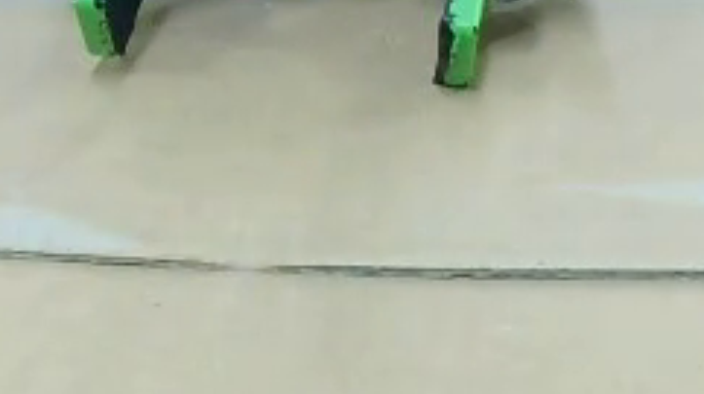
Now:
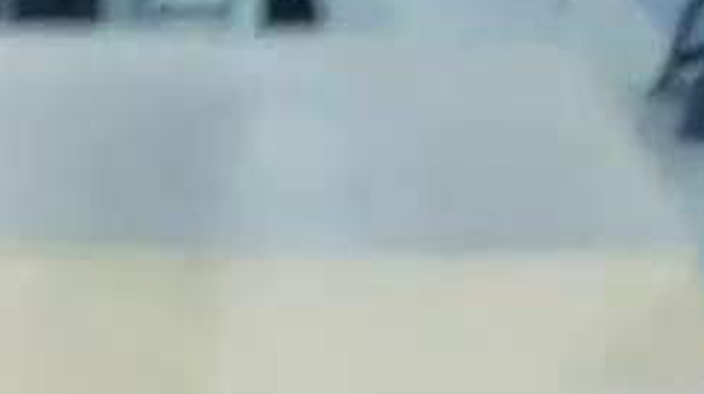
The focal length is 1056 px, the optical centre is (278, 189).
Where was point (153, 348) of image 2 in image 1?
[235, 89]
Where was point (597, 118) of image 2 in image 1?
out of view
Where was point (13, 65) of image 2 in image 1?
out of view
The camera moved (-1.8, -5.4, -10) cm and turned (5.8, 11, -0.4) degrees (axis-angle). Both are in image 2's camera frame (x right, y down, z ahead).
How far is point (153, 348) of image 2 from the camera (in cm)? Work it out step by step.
In image 1: (235, 89)
Lens distortion: small
Corrected for the turn = (235, 89) rotated by (-5.8, -11, 0.4) degrees = (29, 194)
Parallax in y = 194 − 348 = -154 px
Pixels from centre = 194 − 189 = 5 px
Depth = (focal length × move down − pixels from centre × move ahead) ÷ parallax = (1056 × (-5.4) − 5 × (-10)) ÷ (-154) = (-5702.4 − (-50)) ÷ (-154) = -5652.4 ÷ (-154) = 36.7 cm
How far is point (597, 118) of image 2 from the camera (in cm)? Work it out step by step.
In image 1: out of view, so can't triangulate
Estimated depth ≈ 75.0 cm
